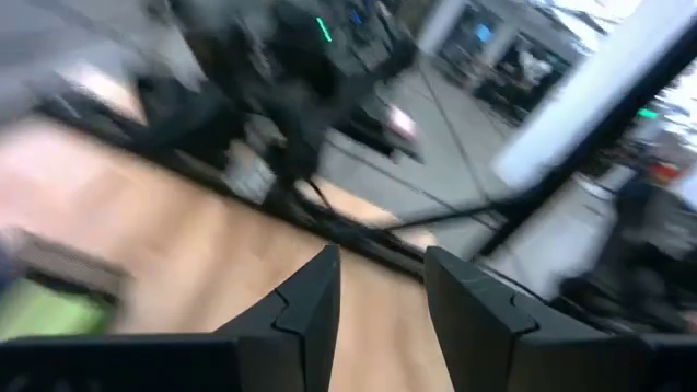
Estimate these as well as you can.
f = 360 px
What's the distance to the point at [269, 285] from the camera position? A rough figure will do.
49 centimeters
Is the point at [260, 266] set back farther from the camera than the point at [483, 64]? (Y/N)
N
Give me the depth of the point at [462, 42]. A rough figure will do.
440 centimeters
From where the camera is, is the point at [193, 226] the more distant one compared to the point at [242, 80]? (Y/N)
Y
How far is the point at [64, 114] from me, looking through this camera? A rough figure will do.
52 centimeters
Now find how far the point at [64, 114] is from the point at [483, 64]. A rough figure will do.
468 centimeters
